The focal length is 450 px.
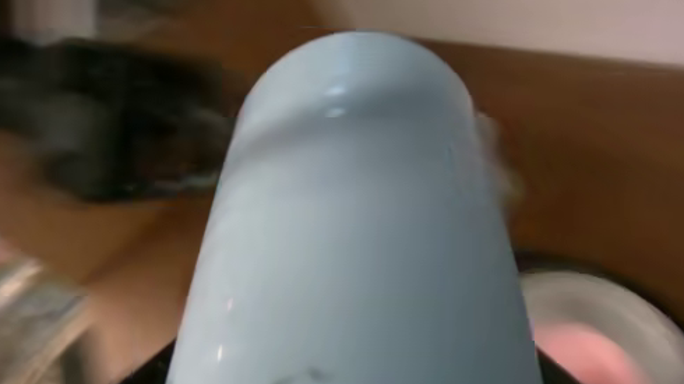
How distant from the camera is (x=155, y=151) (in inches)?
7.92

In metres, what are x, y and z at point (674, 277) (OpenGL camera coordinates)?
(0.284, -0.072, -0.377)

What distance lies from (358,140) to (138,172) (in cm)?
14.9

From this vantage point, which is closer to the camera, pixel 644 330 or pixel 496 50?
pixel 644 330

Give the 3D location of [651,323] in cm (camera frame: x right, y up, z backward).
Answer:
(24.1, -10.2, -34.5)

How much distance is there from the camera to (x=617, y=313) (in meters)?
0.37

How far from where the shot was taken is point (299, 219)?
2.95 inches

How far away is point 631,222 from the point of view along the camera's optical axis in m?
0.42

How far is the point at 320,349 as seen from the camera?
6.1 centimetres

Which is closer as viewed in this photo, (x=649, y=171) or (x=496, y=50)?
(x=649, y=171)

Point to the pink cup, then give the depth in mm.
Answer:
(595, 356), 365 mm

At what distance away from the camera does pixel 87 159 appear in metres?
0.19

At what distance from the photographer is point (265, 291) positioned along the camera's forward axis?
69mm

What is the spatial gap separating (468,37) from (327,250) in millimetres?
754

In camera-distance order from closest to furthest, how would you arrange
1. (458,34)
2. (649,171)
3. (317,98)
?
(317,98) < (649,171) < (458,34)

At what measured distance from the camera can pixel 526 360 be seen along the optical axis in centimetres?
6.8

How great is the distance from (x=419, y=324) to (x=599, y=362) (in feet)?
1.24

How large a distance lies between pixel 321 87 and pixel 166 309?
0.68m

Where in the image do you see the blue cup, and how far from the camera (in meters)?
(356, 246), 0.070 meters
